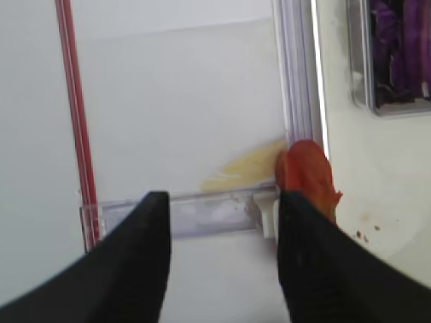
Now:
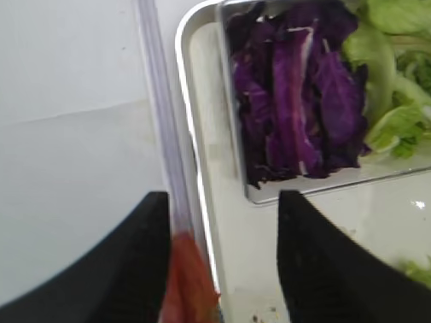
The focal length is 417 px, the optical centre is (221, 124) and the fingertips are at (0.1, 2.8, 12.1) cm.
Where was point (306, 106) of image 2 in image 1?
out of view
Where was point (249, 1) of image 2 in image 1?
out of view
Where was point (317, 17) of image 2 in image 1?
out of view
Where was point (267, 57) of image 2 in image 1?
out of view
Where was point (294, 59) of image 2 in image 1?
out of view
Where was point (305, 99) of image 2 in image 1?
out of view
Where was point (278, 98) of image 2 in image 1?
[407, 18]
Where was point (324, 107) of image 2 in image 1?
out of view
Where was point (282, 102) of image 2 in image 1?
[410, 22]
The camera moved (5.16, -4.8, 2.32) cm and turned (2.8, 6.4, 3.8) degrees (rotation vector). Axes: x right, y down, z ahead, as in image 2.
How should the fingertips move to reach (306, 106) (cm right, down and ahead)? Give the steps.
Same point in image 1: out of view, so can't triangulate
Depth ≈ 29.0 cm
Right of the camera = (x − centre x) × depth / focal length = (306 − 221) × 29.0 / 417 = 5.9 cm
Down from the camera = (y − centre y) × depth / focal length = (106 − 124) × 29.0 / 417 = -1.3 cm
From the fingertips = (right, down, depth) − fingertips = (5.9, -1.3, 29.0) − (0.1, 2.8, 12.1) = (5.8, -4.1, 16.9) cm
Between the fingers? no
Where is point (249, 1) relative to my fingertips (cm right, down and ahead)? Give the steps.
Same point in image 1: out of view, so can't triangulate
Depth ≈ 27.1 cm
Right of the camera = (x − centre x) × depth / focal length = (249 − 221) × 27.1 / 417 = 1.8 cm
Down from the camera = (y − centre y) × depth / focal length = (1 − 124) × 27.1 / 417 = -8.0 cm
From the fingertips = (right, down, depth) − fingertips = (1.8, -8.0, 27.1) − (0.1, 2.8, 12.1) = (1.7, -10.8, 15.0) cm
Between the fingers? no
